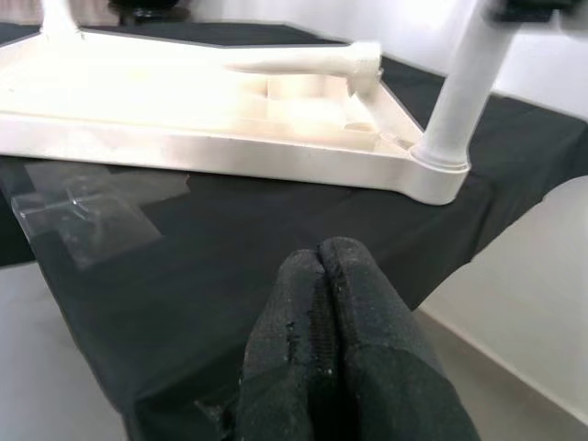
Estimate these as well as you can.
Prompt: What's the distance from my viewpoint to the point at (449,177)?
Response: About 0.319 m

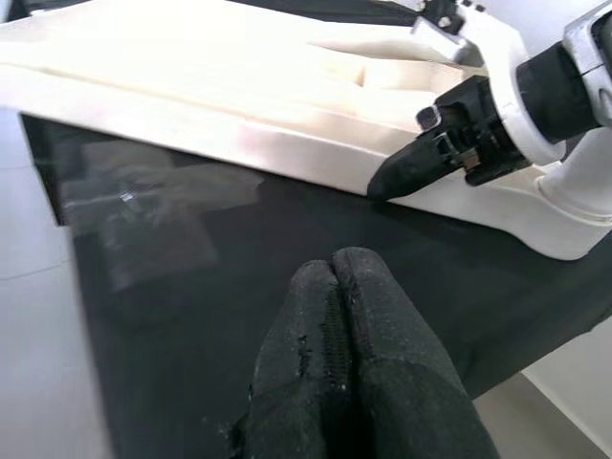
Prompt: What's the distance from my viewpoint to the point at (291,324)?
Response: About 0.068 m

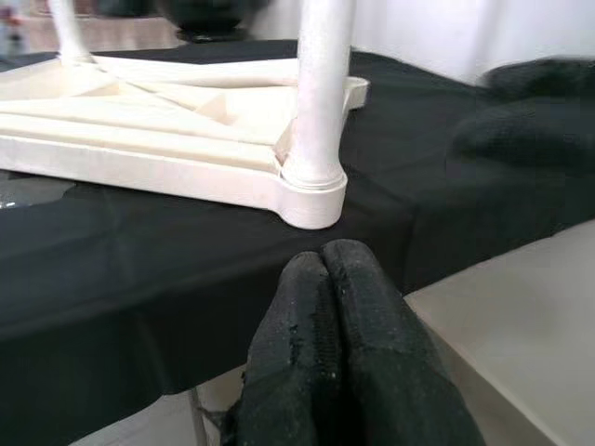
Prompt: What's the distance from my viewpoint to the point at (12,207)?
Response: About 0.293 m

